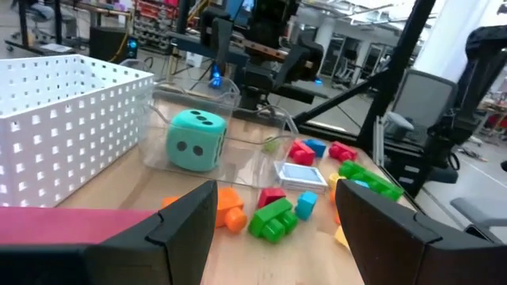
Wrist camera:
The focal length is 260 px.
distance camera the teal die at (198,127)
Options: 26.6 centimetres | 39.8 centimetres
39.8 centimetres
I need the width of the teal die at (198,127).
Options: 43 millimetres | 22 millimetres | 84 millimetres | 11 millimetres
84 millimetres
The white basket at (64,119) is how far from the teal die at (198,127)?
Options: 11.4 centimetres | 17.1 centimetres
17.1 centimetres
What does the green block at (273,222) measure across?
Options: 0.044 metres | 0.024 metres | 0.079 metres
0.044 metres
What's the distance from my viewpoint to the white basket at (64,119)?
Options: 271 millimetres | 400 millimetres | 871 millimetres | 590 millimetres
271 millimetres
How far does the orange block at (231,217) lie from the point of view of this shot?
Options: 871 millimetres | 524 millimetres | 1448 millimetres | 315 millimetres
315 millimetres
